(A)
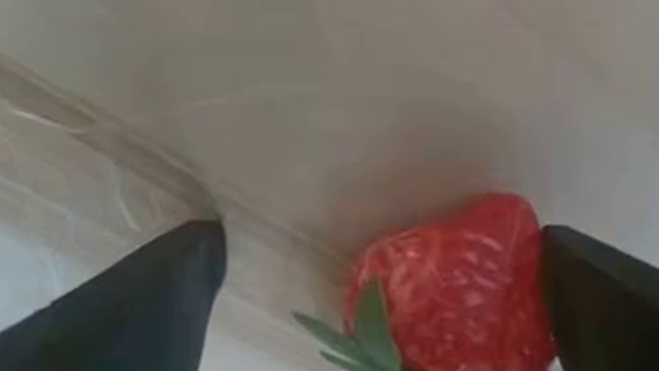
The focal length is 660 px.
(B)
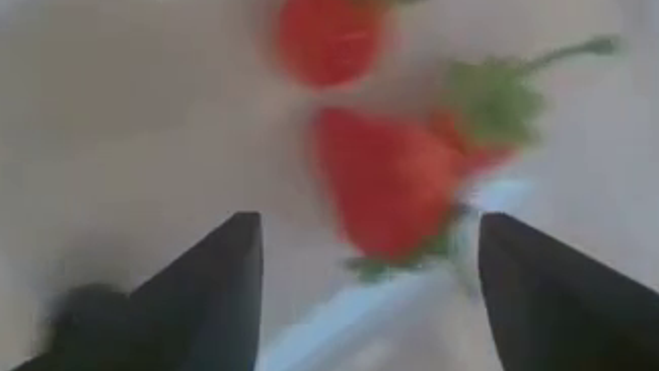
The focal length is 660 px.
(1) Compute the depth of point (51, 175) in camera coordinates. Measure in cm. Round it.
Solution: 14 cm
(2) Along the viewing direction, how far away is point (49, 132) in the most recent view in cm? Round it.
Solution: 13 cm
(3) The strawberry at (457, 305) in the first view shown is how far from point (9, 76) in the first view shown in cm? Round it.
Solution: 7 cm
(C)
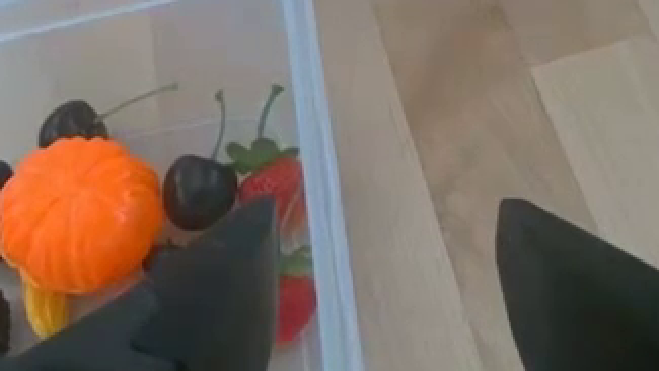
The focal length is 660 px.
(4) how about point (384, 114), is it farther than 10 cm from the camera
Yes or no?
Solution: Yes
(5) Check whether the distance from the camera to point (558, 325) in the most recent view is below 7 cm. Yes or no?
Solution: No
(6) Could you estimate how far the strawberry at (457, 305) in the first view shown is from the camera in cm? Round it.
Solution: 10 cm
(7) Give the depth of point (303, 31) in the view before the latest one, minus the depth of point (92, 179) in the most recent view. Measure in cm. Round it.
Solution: -6 cm
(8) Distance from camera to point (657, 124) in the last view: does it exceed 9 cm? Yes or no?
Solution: Yes
